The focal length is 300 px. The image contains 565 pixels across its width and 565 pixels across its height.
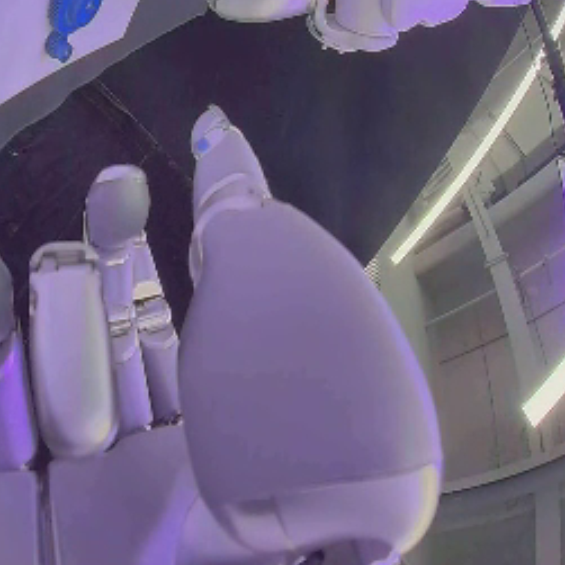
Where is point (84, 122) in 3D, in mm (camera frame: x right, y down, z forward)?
(-511, -338, 633)

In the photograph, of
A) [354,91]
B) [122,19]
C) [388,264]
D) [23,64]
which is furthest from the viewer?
[388,264]

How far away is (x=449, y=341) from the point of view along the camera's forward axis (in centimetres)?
263.9

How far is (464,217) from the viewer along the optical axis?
2606 mm

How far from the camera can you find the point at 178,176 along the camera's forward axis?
882 millimetres

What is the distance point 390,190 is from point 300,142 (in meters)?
0.459

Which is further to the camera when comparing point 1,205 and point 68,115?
point 68,115

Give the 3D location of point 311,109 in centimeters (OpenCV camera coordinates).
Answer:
(12.5, -50.5, 105.7)

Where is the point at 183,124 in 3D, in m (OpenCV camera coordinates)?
(-0.309, -0.410, 0.887)

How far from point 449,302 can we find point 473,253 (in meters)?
0.418

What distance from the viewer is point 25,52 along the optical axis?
0.153 metres

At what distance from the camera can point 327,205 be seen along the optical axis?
126.0 cm

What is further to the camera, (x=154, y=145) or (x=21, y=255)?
(x=154, y=145)

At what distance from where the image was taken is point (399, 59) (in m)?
1.038

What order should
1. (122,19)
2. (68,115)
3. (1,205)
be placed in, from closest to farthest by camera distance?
(122,19) < (1,205) < (68,115)

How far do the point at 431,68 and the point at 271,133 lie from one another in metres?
0.721

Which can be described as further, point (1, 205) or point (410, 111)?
point (410, 111)

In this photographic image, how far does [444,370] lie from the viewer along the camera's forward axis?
2.625m

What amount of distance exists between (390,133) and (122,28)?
111.7 cm

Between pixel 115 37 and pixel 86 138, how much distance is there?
1.517ft

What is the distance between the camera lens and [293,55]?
0.945m

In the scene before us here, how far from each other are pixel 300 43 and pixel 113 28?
2.688 feet

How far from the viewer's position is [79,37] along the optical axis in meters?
0.220
